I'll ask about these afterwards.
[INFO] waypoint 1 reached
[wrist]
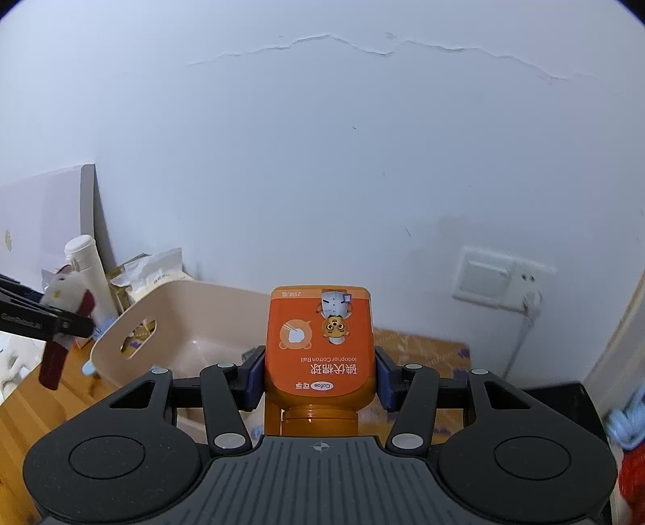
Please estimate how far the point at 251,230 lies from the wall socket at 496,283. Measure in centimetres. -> Roughly 41.7 centimetres in a straight line.
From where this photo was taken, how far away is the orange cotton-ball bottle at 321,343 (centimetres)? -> That's 11.0 centimetres.
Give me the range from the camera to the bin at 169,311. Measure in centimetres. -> 40.3 centimetres.
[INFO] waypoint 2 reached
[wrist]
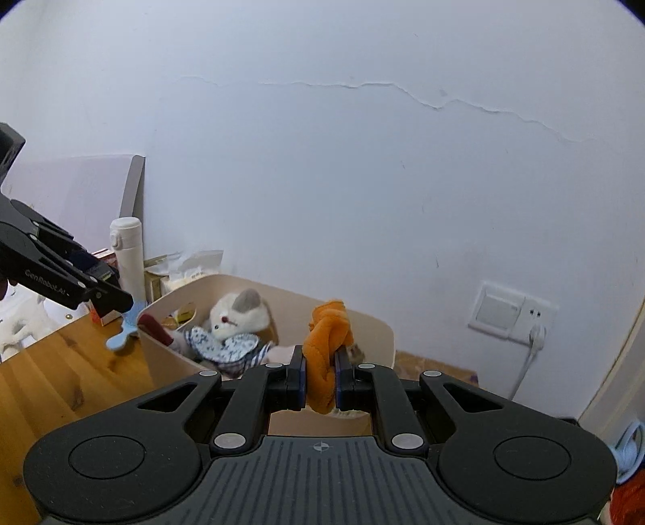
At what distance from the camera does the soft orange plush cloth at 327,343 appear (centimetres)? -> The depth is 11.7 centimetres.
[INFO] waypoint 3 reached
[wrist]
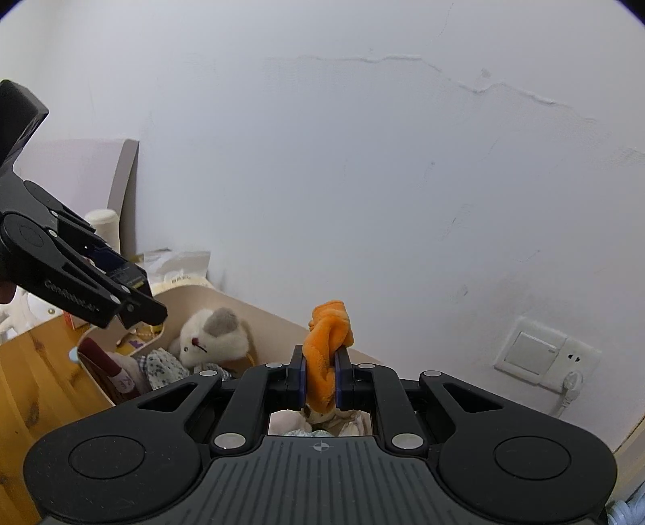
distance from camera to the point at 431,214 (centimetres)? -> It's 34.6 centimetres away.
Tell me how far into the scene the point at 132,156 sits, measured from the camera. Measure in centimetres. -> 53.7 centimetres from the camera.
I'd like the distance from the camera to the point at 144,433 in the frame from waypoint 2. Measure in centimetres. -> Looks like 5.1 centimetres.
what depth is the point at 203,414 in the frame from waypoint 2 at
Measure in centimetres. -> Close to 6.9 centimetres.
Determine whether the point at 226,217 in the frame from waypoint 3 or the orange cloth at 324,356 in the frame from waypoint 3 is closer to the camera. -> I'd say the orange cloth at 324,356 in the frame from waypoint 3.
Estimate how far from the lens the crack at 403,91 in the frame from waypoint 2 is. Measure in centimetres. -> Its depth is about 39.6 centimetres.
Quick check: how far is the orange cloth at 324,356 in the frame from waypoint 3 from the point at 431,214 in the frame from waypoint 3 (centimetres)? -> Best guess: 29.2 centimetres.
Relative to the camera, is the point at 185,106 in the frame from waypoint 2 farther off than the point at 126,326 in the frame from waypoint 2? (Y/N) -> Y
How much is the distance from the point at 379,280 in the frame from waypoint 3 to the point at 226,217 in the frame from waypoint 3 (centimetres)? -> Close to 27.4 centimetres.
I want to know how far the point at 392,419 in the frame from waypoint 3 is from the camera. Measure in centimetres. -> About 6.3 centimetres.
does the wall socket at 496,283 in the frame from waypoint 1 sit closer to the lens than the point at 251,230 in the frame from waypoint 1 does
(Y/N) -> Y
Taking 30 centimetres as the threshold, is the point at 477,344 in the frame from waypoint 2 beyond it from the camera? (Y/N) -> Y
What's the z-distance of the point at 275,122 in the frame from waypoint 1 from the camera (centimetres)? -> Around 39.7 centimetres.
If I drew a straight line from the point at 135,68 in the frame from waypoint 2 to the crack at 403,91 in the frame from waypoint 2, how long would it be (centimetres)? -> Around 69.9 centimetres.
